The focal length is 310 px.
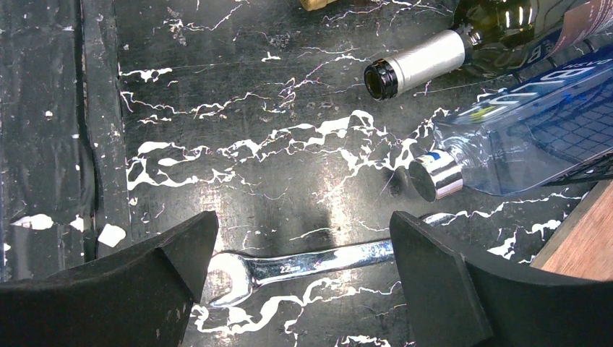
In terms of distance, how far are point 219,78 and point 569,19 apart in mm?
268

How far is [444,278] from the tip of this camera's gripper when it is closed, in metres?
0.073

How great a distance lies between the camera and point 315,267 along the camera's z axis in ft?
0.862

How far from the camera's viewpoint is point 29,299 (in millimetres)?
49

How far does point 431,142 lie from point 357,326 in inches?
6.80

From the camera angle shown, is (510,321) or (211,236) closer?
(510,321)

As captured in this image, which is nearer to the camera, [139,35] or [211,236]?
[211,236]

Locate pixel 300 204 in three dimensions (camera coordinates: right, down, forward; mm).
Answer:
(-6, 23, 269)

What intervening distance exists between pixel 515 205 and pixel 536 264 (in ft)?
0.174

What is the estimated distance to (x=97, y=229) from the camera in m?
0.265

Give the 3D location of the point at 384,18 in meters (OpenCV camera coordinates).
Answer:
(0.072, -0.147, 0.290)

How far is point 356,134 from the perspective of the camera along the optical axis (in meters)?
0.278

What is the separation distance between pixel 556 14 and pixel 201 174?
0.949ft

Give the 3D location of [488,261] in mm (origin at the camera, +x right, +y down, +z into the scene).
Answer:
(48, 22, 82)

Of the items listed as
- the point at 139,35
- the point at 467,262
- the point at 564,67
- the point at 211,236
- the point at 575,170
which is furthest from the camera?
the point at 139,35

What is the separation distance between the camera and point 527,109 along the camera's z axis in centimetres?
20.6

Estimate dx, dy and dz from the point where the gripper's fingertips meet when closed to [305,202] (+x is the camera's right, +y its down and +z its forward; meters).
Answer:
(0.000, 0.003, 0.120)

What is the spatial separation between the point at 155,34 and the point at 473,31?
0.260m

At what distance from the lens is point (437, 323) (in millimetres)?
96

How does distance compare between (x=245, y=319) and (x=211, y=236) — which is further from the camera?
(x=245, y=319)

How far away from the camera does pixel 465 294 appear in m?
0.079

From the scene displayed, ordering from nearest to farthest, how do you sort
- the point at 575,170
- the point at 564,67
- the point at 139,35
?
the point at 575,170, the point at 564,67, the point at 139,35

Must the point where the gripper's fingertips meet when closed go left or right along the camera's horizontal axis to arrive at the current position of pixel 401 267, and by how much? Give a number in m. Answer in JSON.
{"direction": "right", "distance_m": 0.042}

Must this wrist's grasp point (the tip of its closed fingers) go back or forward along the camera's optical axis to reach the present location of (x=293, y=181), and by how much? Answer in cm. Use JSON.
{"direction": "forward", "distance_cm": 12.1}

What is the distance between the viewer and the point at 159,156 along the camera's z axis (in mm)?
265

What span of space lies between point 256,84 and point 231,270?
0.524 ft

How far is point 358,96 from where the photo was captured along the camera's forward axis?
281mm
